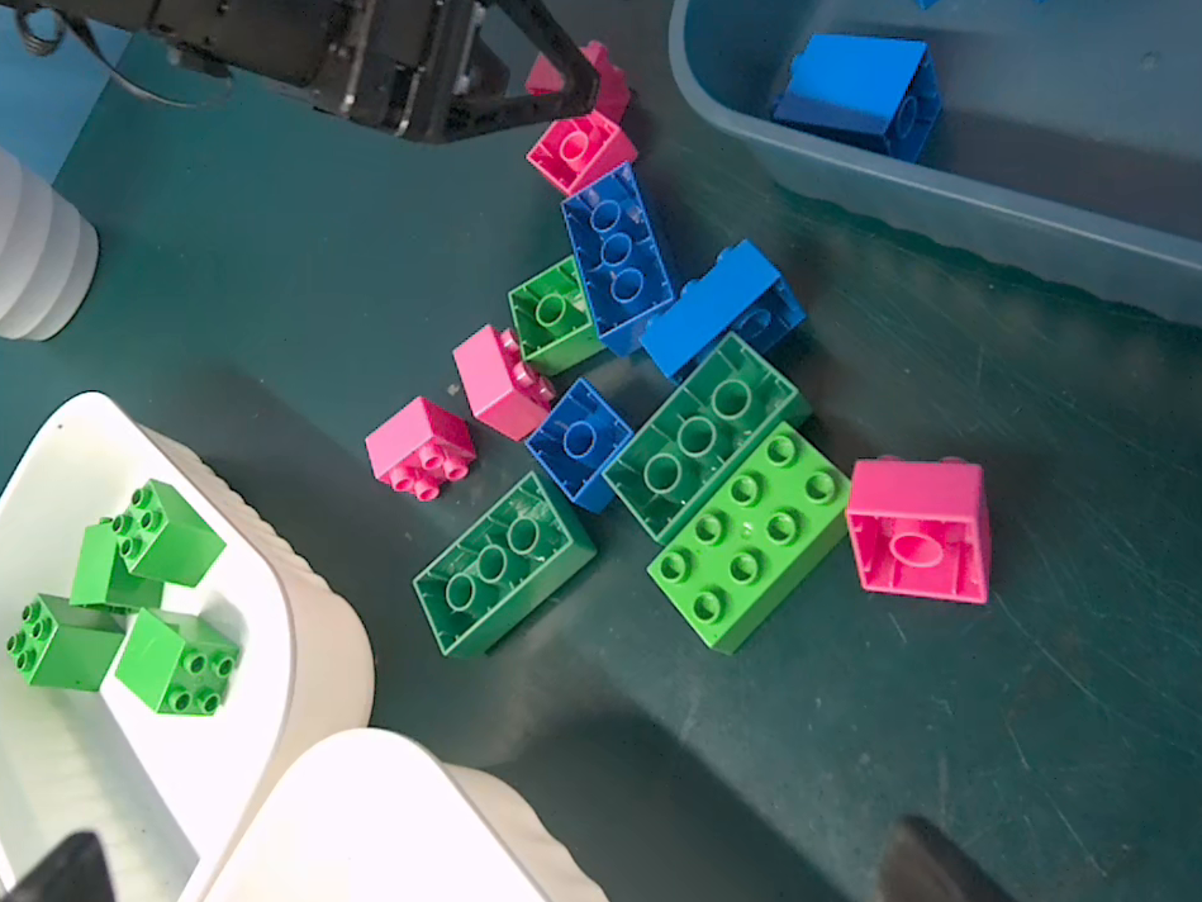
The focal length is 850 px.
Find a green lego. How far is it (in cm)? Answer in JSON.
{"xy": [525, 549], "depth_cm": 31.3}
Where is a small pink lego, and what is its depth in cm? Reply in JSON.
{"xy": [921, 532], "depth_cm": 22.9}
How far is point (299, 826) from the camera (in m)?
0.282
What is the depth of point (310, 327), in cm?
44.7
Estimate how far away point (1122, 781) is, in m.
0.210
